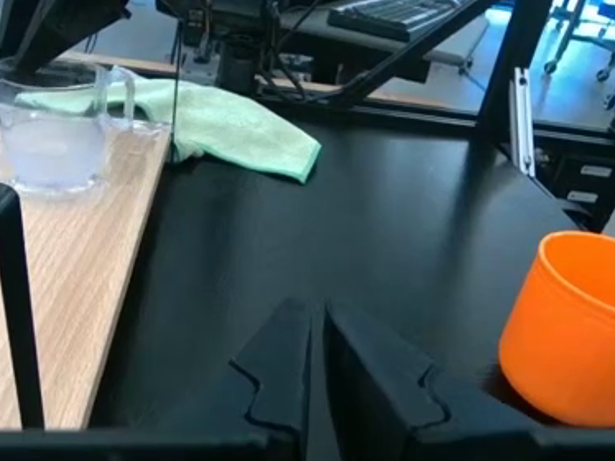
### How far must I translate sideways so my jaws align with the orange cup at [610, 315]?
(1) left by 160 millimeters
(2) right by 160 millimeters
(2) right by 160 millimeters

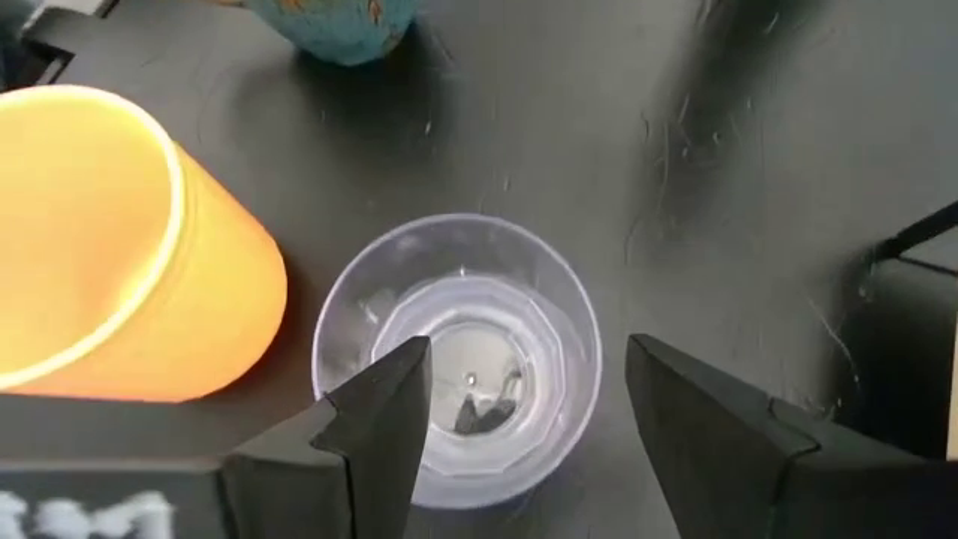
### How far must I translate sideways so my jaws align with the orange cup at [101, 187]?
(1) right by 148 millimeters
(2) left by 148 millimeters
(2) left by 148 millimeters

